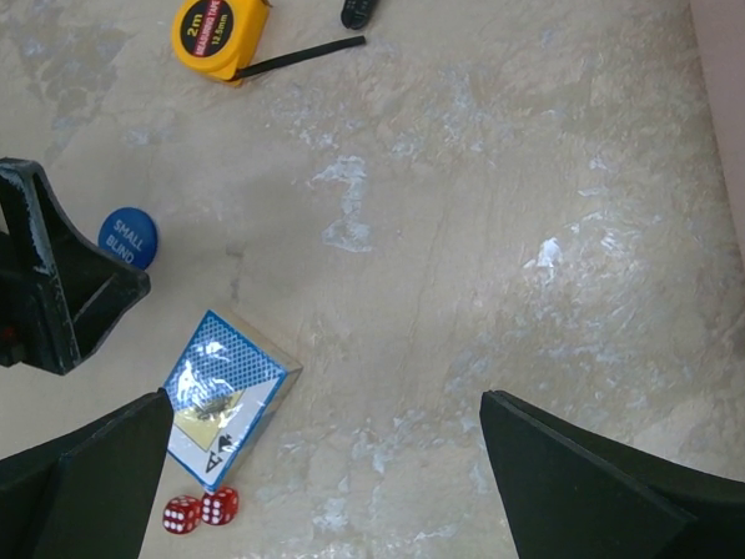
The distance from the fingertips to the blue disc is 275 mm.
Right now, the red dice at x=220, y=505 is 219 mm from the gripper tips.
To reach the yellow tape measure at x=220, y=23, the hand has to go left.
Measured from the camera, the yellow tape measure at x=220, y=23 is 341 mm away.
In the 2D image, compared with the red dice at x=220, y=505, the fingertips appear higher.
